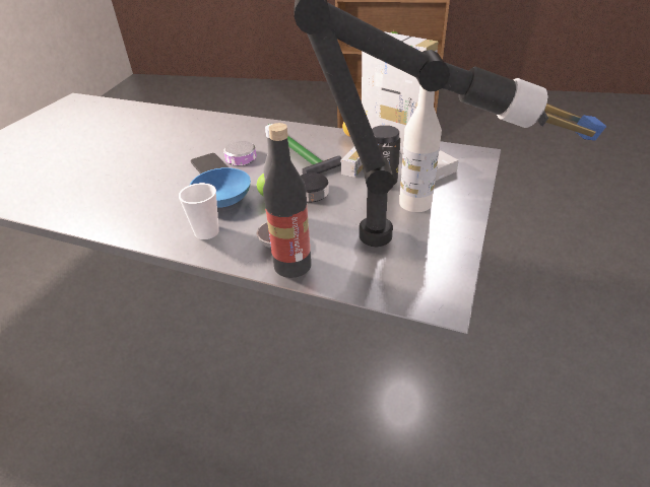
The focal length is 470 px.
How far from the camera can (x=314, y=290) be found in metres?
0.898

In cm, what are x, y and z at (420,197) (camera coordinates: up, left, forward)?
(10.3, -21.5, 105.6)

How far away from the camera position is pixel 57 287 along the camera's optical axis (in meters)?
2.188

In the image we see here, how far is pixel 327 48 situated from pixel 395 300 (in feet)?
1.477

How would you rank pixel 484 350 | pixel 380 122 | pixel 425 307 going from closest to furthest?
pixel 425 307, pixel 380 122, pixel 484 350

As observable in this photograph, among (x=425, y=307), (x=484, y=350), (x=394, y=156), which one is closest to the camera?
(x=425, y=307)

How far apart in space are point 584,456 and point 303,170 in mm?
1261

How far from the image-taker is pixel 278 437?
1580 mm

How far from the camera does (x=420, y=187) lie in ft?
3.408

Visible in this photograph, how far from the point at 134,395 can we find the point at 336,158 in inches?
46.15

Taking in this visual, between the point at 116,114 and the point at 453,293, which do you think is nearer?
the point at 453,293

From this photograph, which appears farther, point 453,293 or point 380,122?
point 380,122

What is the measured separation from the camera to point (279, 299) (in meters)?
2.075

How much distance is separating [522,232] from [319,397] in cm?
136.1

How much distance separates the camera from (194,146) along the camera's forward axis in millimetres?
1373

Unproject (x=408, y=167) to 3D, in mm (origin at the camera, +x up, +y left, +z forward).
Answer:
(164, -181, 1022)

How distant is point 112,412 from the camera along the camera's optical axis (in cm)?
167.6

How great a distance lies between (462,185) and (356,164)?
26.6 centimetres

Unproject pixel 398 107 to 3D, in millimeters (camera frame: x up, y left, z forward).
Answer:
(353, -191, 1222)

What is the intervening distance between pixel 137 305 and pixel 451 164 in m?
1.525

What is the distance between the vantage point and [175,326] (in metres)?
1.979

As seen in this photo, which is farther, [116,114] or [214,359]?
[214,359]

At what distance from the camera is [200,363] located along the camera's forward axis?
1825mm
